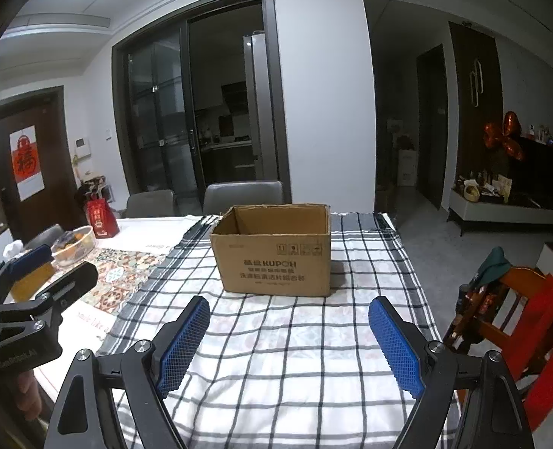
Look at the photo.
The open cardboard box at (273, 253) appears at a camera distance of 43.0cm.
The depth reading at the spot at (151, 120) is 169.8cm.
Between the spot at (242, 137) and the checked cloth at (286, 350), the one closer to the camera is the checked cloth at (286, 350).
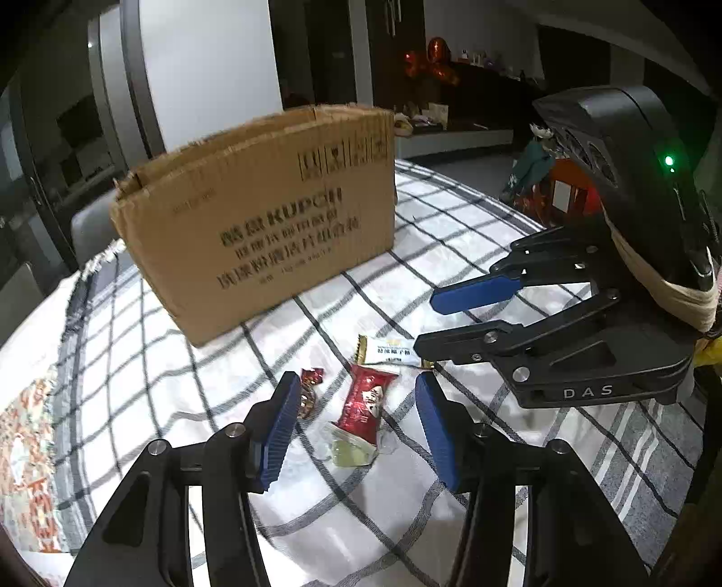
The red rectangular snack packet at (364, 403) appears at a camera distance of 16.7cm.
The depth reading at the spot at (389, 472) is 15.1cm.
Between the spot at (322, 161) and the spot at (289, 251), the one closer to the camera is the spot at (322, 161).
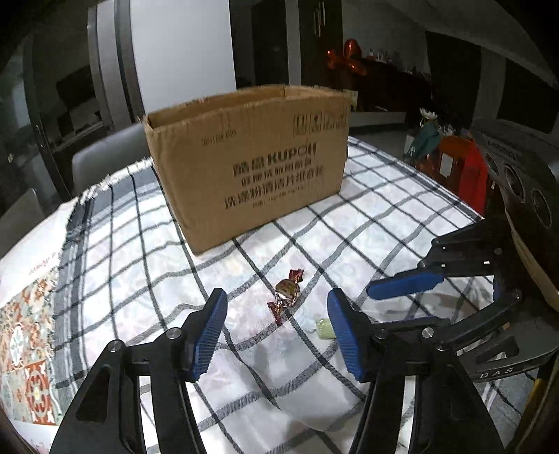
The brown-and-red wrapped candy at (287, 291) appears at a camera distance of 18.5cm.
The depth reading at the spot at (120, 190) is 38.6cm.
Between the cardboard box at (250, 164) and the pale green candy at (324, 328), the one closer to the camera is the pale green candy.
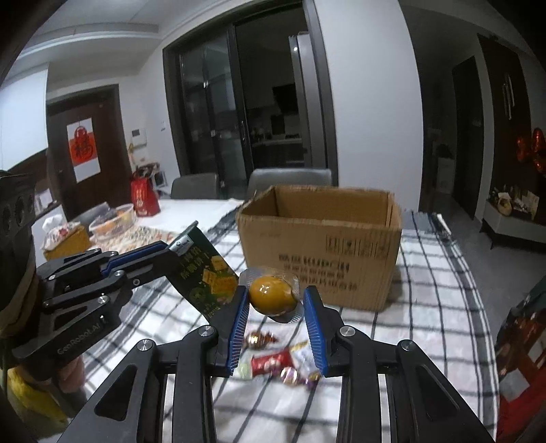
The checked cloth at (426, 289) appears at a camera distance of 30.1cm.
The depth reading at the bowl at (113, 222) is 72.9cm.
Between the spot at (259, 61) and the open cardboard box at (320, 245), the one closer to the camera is the open cardboard box at (320, 245).
